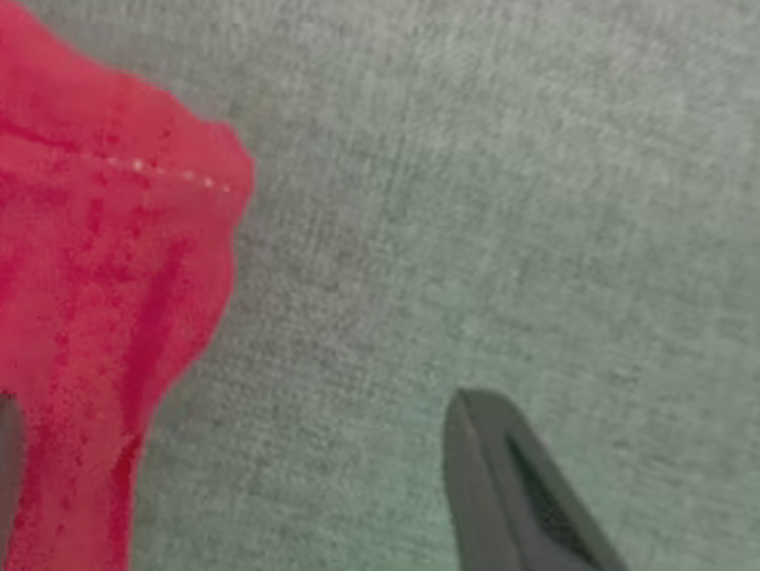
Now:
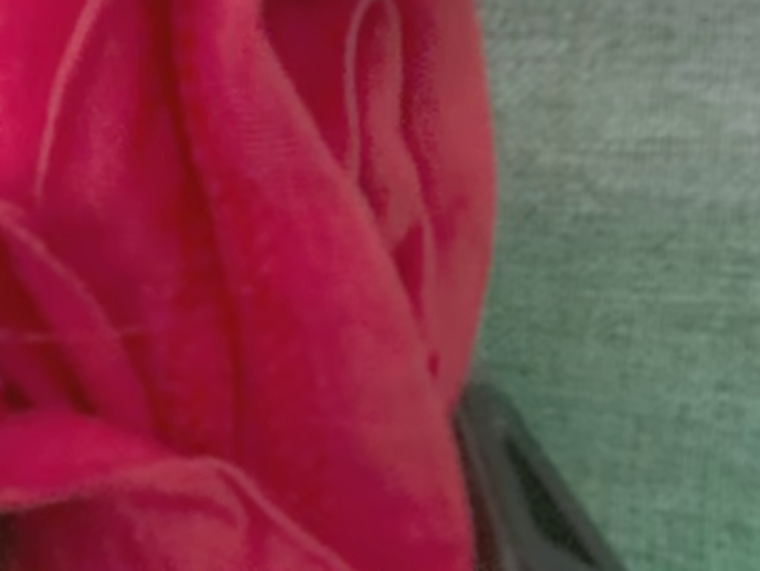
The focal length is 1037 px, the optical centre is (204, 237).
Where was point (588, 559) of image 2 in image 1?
on the gripper
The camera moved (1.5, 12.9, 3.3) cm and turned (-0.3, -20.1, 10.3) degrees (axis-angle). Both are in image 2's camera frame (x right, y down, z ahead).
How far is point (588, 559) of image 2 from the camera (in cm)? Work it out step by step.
Same point in image 1: it moves with the camera, so can't triangulate
Estimated depth ≈ 7.8 cm
